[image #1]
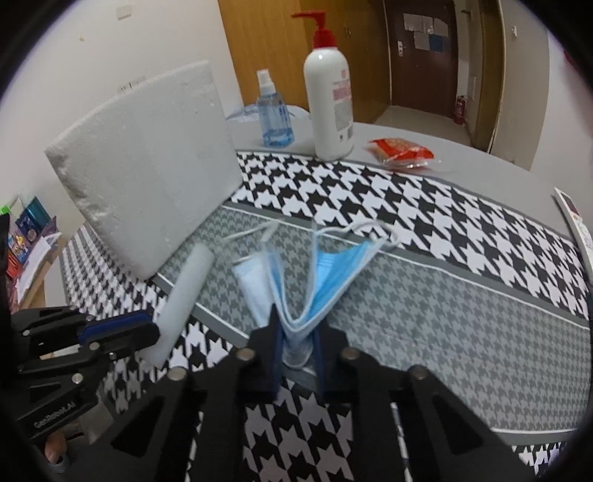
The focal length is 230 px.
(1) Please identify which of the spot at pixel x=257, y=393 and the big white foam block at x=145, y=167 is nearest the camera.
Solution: spot at pixel x=257, y=393
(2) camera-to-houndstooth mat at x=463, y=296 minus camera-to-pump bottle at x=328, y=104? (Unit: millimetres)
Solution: -82
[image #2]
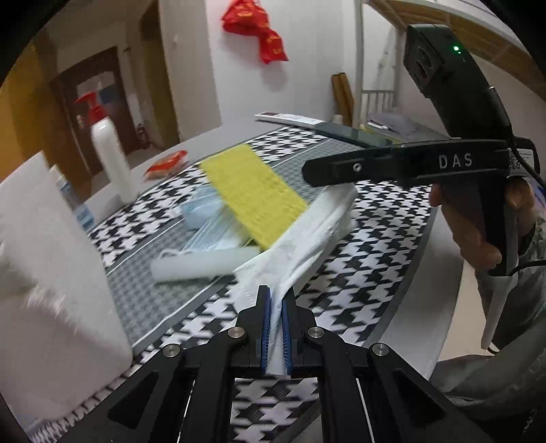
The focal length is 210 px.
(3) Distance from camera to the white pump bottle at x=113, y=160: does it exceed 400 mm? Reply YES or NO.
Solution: NO
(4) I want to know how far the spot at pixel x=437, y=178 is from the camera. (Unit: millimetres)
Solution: 72
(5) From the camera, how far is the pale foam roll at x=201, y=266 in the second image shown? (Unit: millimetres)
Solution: 172
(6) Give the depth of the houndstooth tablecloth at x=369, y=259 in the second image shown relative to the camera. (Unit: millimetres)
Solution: 183
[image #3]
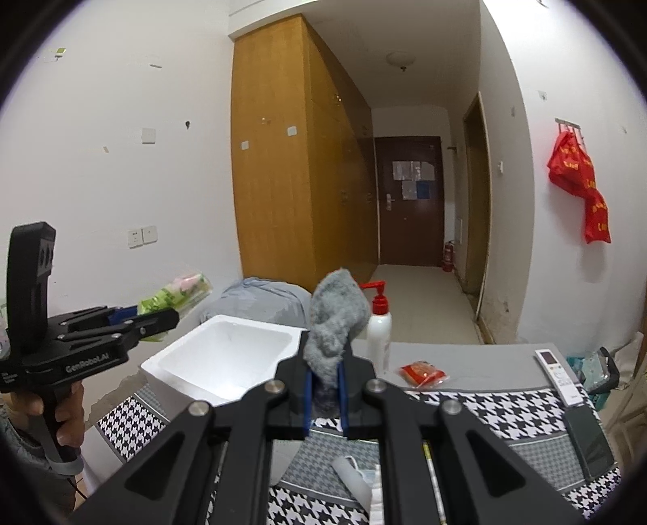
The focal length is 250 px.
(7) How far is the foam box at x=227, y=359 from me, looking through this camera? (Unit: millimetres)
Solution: 382
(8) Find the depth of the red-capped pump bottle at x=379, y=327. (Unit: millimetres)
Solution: 386
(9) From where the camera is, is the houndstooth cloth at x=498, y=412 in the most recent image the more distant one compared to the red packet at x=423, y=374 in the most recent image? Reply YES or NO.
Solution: NO
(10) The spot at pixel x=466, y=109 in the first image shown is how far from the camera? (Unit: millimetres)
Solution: 2001
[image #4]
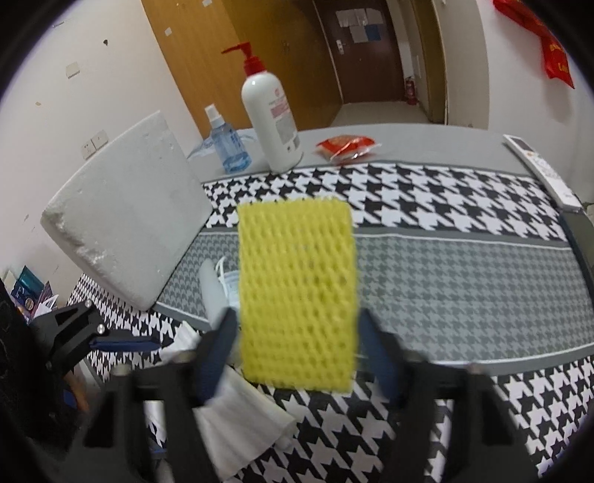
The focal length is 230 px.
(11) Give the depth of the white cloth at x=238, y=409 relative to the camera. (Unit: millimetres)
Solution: 116
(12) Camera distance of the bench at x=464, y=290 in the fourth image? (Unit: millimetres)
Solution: 133
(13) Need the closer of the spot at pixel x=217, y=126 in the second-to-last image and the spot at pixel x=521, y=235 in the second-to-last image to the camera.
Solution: spot at pixel x=521, y=235 in the second-to-last image
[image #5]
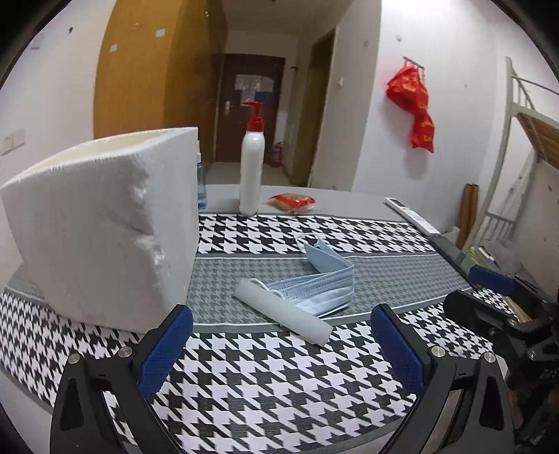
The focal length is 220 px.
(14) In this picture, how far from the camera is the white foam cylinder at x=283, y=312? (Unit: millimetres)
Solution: 200
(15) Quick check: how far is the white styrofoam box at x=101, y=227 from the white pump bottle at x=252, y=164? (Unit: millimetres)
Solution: 269
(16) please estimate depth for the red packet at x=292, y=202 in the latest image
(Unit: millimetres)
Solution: 407
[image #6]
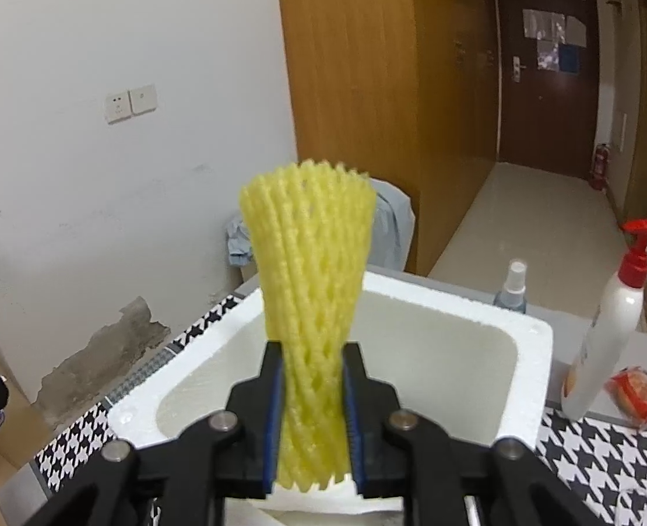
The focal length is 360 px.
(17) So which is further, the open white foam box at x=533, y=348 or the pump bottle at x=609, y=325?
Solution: pump bottle
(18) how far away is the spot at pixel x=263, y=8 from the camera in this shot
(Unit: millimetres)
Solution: 1165
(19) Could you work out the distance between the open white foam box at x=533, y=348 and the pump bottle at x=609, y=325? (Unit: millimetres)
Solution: 133
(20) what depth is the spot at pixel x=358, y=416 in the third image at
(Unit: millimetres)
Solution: 69
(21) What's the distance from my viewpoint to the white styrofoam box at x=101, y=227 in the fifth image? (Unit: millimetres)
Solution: 98
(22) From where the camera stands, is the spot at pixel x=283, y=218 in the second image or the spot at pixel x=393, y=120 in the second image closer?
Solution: spot at pixel x=283, y=218 in the second image
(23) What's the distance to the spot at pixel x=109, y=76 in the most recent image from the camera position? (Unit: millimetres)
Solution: 794
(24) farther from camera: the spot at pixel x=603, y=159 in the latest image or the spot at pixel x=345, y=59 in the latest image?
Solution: spot at pixel x=603, y=159 in the latest image
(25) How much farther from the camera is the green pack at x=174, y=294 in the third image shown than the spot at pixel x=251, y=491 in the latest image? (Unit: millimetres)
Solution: 121
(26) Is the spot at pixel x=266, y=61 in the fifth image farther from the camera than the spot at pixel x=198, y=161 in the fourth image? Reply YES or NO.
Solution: YES
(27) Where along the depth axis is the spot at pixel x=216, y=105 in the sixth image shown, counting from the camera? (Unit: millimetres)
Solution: 1154
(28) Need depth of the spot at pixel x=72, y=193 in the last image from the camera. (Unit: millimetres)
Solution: 811
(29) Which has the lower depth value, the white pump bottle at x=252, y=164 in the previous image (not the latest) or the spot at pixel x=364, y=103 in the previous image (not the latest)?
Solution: white pump bottle at x=252, y=164 in the previous image (not the latest)
